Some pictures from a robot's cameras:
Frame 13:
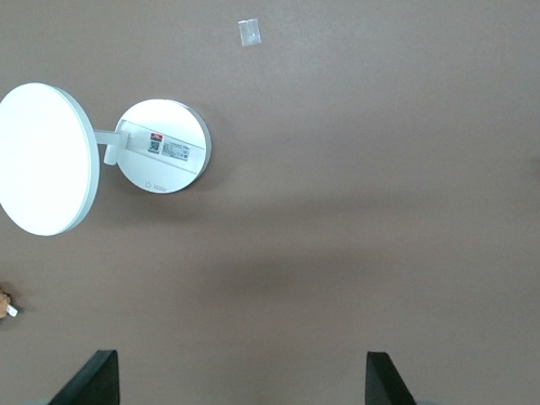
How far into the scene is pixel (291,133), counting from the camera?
About 21.6 inches
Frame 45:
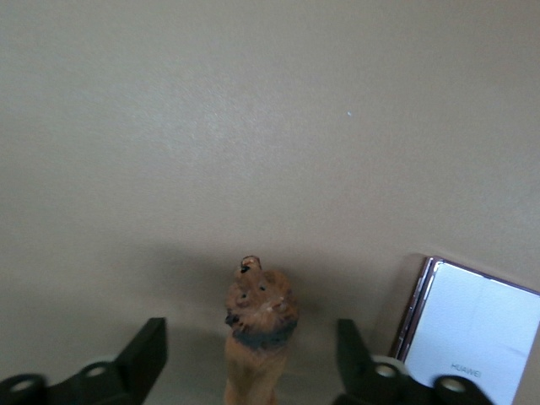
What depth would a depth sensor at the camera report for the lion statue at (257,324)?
About 5.7 inches
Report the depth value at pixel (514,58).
About 8.0 inches
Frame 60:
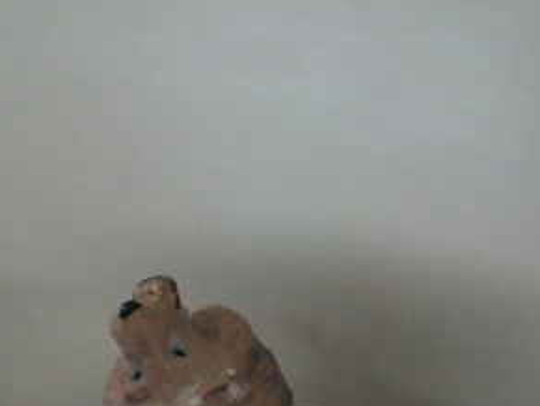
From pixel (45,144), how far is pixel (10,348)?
About 3.6 inches
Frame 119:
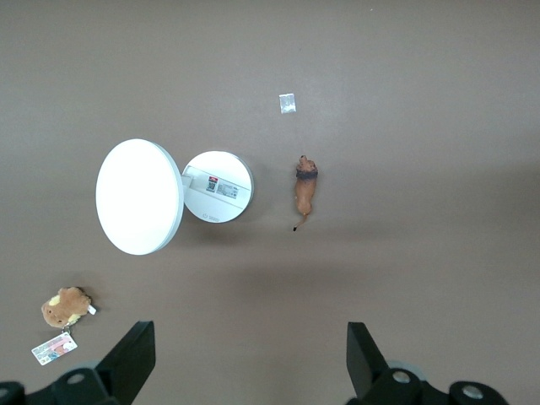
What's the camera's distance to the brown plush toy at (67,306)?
About 23.1 inches
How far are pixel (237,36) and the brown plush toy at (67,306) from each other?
About 22.0 inches
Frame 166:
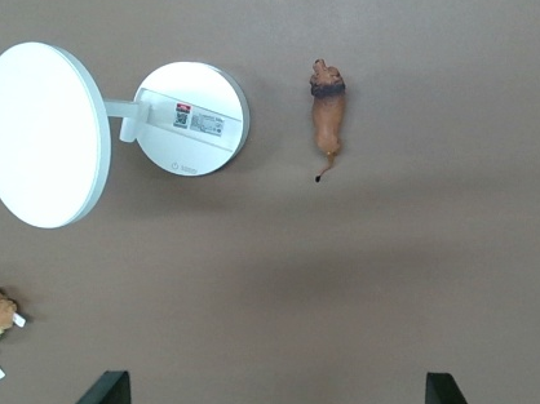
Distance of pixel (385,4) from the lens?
About 19.7 inches
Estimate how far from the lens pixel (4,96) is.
About 13.3 inches
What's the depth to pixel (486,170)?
About 20.6 inches
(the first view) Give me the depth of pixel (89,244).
About 23.3 inches
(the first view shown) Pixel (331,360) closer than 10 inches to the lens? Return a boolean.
False
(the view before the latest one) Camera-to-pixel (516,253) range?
About 21.7 inches
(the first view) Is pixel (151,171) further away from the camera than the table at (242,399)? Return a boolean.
False
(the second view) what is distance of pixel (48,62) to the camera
About 7.6 inches
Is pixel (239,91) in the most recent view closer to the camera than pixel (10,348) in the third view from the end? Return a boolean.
False
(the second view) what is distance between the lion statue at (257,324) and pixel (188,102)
About 5.3 inches
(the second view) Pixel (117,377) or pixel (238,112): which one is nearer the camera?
Pixel (117,377)
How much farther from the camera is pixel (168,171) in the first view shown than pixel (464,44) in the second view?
13.2 inches
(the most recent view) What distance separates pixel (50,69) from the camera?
About 12.4 inches
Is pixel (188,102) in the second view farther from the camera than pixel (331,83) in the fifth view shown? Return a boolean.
False
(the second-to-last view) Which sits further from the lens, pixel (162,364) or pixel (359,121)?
Pixel (162,364)
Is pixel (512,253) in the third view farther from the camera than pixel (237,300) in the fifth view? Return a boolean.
False
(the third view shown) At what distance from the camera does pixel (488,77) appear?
About 11.2 inches
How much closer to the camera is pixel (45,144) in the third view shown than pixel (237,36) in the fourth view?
8.7 inches
